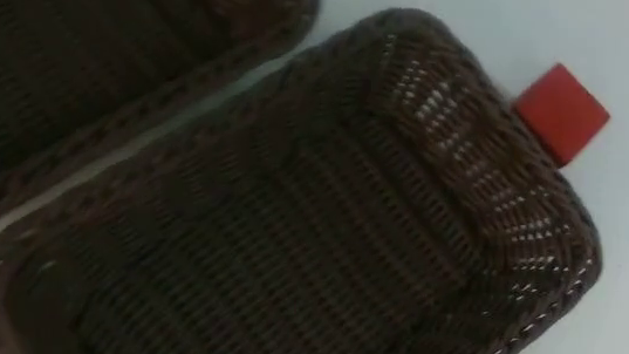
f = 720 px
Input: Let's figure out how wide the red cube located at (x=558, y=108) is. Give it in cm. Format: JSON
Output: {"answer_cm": 4.6}
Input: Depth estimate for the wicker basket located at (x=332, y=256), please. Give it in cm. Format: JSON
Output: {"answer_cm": 40.9}
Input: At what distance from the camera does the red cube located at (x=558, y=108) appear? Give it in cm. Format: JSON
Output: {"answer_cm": 43.1}
